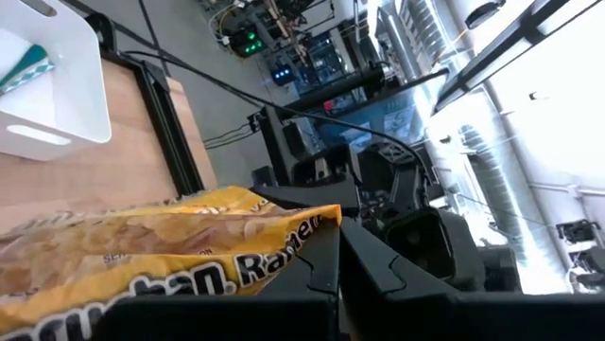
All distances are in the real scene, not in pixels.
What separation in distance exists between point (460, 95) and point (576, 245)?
2003mm

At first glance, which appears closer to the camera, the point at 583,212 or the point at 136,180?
the point at 136,180

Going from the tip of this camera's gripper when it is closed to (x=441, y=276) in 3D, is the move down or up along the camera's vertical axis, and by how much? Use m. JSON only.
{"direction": "down", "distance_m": 0.042}

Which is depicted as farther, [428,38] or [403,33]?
[403,33]

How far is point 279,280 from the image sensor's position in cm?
6.3

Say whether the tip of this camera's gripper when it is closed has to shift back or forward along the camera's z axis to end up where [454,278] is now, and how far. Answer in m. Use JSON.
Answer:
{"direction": "forward", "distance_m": 0.066}

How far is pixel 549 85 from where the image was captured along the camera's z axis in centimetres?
291.3

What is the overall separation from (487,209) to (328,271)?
4.82 m

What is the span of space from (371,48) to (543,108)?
8.555 feet

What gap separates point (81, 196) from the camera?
1.327ft

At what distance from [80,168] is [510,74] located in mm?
4063

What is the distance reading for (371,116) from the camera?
998 mm

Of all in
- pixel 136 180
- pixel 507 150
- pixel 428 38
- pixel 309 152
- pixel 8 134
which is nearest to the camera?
pixel 8 134

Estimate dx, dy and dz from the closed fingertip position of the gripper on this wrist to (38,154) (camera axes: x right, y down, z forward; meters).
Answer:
(-0.320, -0.041, 0.243)

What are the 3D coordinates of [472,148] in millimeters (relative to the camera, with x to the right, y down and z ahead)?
(2254, -343, 4106)

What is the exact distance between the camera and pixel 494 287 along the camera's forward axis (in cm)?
22.0

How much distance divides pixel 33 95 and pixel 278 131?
2.325ft

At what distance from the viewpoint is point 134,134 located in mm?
554

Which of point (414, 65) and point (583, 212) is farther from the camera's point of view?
point (414, 65)

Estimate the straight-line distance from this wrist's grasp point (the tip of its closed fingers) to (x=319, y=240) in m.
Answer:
0.03

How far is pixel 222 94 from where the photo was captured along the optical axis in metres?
3.49

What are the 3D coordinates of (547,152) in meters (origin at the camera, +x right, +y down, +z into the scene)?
(2.617, -0.223, 3.266)

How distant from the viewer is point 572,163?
3.00 m

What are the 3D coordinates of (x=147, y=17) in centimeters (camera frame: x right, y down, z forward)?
(-130.4, -129.3, 251.6)

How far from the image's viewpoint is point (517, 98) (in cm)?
339.9

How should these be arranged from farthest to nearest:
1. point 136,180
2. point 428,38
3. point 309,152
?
point 428,38, point 309,152, point 136,180

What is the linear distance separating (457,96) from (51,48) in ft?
11.47
